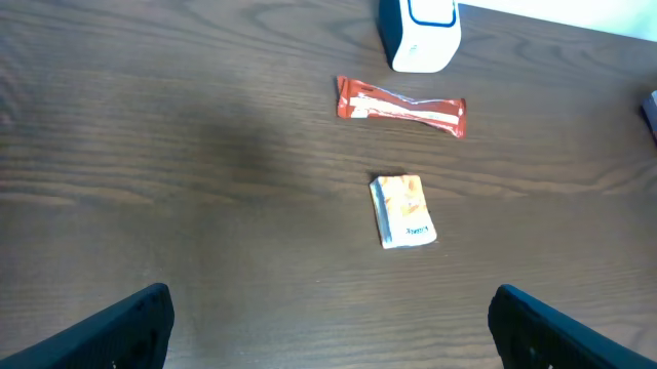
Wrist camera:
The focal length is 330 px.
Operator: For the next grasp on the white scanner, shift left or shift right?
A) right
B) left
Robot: A
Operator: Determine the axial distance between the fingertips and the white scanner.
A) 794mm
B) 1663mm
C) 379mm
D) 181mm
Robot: C
